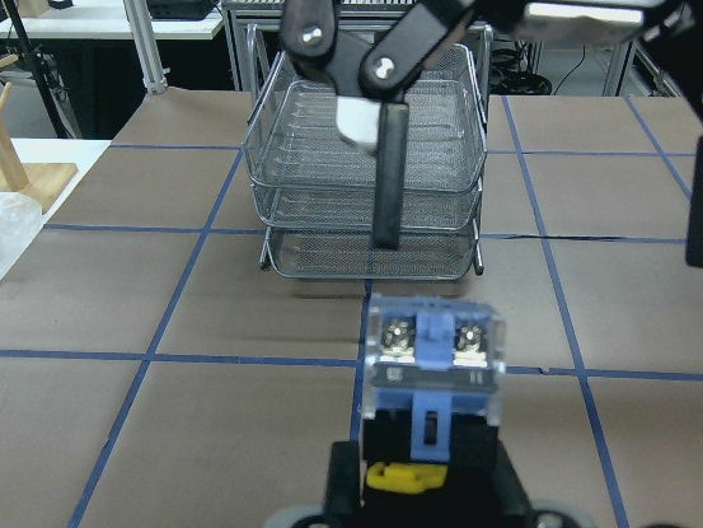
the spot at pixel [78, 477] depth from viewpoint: 55.7 cm
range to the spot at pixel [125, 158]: 101.9 cm
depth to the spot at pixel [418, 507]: 13.3 cm
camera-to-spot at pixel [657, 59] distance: 16.5 cm
